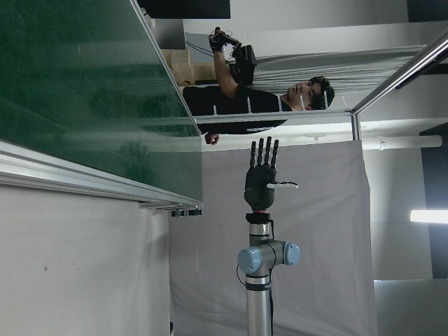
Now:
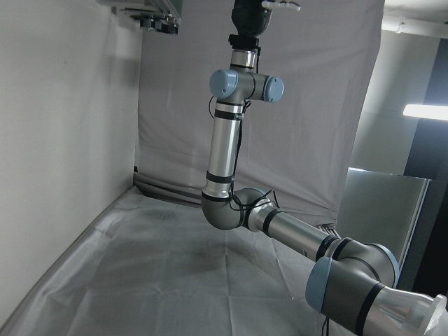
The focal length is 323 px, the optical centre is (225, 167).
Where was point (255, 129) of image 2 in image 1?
[278, 278]
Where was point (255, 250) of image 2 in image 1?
out of view
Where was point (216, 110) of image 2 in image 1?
[246, 282]
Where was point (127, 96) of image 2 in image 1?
[161, 269]
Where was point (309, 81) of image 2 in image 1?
[318, 227]
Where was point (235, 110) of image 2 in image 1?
[263, 282]
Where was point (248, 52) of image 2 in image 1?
[263, 225]
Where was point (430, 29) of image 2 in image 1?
[408, 142]
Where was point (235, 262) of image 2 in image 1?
out of view
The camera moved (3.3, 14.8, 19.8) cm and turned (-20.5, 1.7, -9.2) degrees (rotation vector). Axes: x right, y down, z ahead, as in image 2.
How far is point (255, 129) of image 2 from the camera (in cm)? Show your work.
In image 1: (278, 278)
Lens distortion: small
Without the rotation = (278, 278) rotated by (20.5, -1.7, 9.2) degrees = (257, 164)
Shift in y = 164 - 129 = 35 px
Pixels from centre = 164 - 167 = -3 px
Depth = (focal length * move down - pixels from centre * move ahead) / shift = (323 * 14.8 - (-3) * 19.8) / 35 = (4780.4 - (-59.4)) / 35 = 4839.8 / 35 = 138.3 cm
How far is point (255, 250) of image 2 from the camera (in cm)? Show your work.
In image 1: out of view, so can't triangulate
Estimated depth ≈ 112.4 cm
